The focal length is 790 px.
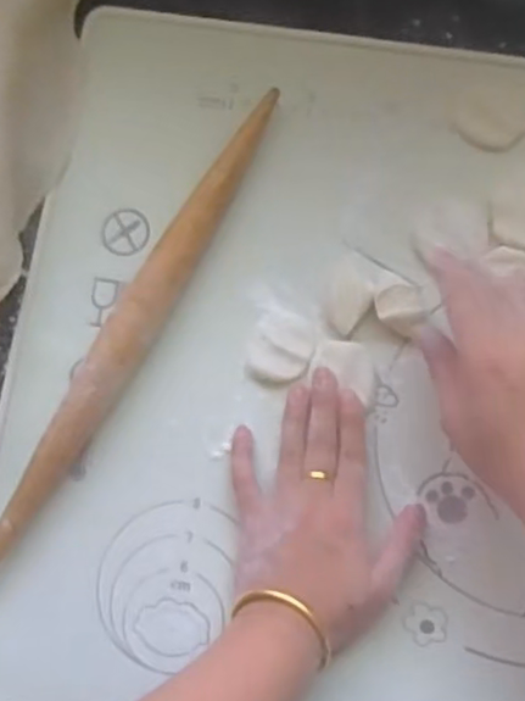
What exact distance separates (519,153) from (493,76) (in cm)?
5.0

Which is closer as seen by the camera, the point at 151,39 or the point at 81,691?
the point at 81,691

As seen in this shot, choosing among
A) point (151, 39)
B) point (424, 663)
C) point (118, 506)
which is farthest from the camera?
point (151, 39)

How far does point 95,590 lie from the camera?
466mm

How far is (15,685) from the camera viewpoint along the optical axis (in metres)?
0.461

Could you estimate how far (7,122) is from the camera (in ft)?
1.642

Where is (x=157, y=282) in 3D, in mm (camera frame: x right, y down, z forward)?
(-60, -38, 478)

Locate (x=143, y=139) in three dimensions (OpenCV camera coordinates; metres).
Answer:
(-0.074, -0.131, 0.525)

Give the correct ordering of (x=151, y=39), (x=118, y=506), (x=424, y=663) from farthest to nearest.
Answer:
(x=151, y=39), (x=118, y=506), (x=424, y=663)

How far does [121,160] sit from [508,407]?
302mm

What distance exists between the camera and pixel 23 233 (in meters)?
0.517

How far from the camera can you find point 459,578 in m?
0.434

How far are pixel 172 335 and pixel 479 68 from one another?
24.6 cm

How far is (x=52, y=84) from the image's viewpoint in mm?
525

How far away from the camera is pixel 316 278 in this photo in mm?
485

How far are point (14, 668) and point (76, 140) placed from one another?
32.8 cm

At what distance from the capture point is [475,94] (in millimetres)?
487

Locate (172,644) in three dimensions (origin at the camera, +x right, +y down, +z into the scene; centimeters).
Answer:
(-5.2, 17.2, 45.0)

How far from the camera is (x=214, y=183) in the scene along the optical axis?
496 mm

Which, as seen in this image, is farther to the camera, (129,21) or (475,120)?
(129,21)

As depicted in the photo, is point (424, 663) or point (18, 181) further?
point (18, 181)

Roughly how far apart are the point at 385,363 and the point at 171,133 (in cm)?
20.1

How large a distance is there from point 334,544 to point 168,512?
10.6 centimetres
